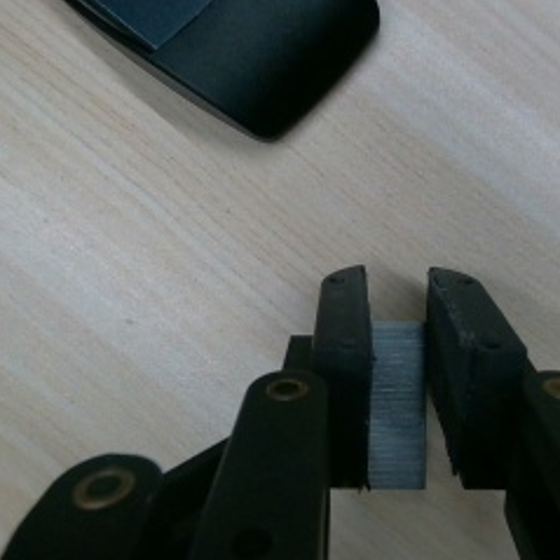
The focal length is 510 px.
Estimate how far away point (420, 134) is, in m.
0.113
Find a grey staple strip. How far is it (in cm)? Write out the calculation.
Location: (397, 425)
Endpoints: (397, 322), (397, 488)
Size in pixels = 488 − 322 = 166 px
Actual size ≈ 2.8 cm
Distance = focal length × actual size ÷ size in pixels = 510 × 2.8 ÷ 166 = 8.6 cm
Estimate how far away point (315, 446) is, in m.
0.061
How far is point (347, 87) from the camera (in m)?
0.114
